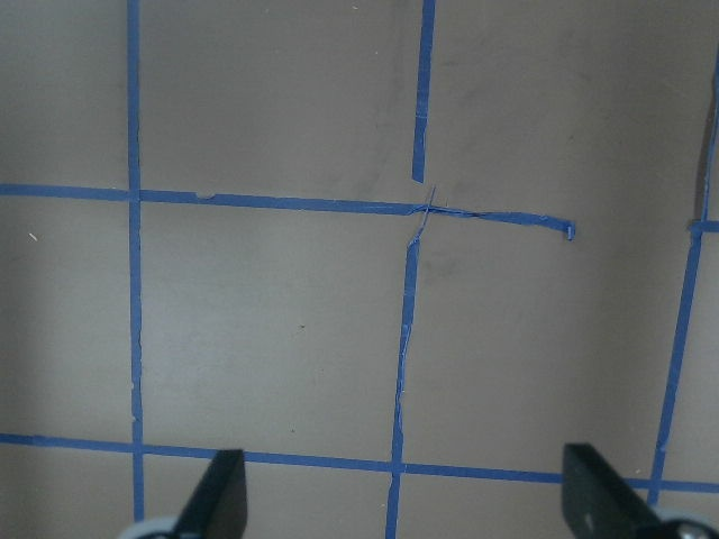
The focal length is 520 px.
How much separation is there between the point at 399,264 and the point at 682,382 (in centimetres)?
27.3

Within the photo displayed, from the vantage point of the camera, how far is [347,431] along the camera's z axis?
483mm

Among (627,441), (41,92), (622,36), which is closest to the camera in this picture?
(622,36)

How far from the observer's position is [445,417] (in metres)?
0.477

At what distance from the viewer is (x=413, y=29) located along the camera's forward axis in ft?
1.382

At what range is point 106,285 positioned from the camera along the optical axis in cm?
46.9

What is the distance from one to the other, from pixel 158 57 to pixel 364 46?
172 millimetres

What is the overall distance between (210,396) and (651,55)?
18.76 inches

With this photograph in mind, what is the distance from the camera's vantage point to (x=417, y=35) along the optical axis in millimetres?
422

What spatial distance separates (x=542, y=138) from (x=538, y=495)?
32.5 cm

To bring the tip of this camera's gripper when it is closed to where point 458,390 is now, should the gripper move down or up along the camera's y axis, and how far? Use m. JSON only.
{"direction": "down", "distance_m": 0.050}

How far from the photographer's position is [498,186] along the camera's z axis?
440mm

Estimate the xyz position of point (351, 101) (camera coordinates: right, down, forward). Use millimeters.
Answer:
(-8, -141, 433)

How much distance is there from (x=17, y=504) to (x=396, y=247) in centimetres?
45.2

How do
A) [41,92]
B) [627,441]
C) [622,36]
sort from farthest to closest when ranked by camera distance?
[627,441], [41,92], [622,36]

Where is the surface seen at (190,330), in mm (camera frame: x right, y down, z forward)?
(-155, 54, 473)

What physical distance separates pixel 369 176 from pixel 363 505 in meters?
0.308

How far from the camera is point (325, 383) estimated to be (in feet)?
1.562

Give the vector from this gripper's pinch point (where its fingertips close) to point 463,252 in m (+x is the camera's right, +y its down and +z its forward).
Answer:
(0.076, -0.074, 0.290)

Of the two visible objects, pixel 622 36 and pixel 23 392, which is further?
pixel 23 392

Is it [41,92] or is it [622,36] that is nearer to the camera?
[622,36]

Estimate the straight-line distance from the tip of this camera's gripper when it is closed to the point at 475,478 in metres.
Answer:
0.365

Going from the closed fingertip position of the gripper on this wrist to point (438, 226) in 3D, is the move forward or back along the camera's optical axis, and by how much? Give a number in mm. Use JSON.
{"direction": "forward", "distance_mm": 287}

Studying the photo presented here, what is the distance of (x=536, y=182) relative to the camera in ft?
1.436

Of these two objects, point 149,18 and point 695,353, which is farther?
point 695,353

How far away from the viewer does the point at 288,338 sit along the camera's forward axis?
1.543ft

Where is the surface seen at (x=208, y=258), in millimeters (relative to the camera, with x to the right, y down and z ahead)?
(-135, -11, 461)
